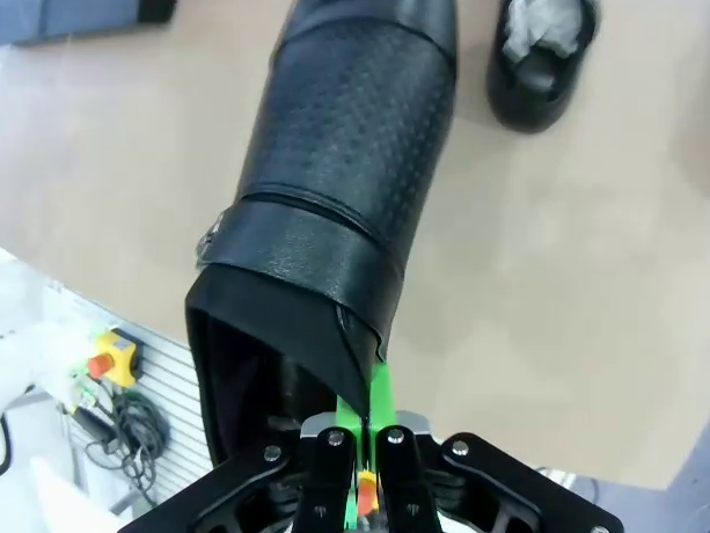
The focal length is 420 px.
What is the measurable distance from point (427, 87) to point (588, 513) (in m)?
0.133

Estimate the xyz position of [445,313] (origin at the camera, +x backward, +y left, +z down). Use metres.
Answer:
(-0.395, -0.086, 0.045)

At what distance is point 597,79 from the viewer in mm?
320

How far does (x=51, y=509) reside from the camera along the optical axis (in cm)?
78.3

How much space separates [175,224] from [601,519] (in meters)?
0.483

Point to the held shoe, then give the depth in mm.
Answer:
(338, 158), 119 mm

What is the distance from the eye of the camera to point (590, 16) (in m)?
0.244

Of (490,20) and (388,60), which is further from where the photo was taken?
(490,20)

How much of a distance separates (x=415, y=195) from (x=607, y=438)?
40.2 cm

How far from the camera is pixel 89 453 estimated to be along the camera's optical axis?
76.8cm

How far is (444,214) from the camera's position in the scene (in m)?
0.380

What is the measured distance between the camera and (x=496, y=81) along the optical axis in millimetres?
296

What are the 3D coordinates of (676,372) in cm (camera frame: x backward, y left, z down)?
(-33.8, -33.5, 11.0)

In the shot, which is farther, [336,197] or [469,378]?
[469,378]

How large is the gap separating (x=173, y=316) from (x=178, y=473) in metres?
0.442

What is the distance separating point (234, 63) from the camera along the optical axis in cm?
40.9

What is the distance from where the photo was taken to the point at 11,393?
529 millimetres

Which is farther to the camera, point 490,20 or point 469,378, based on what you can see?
point 469,378
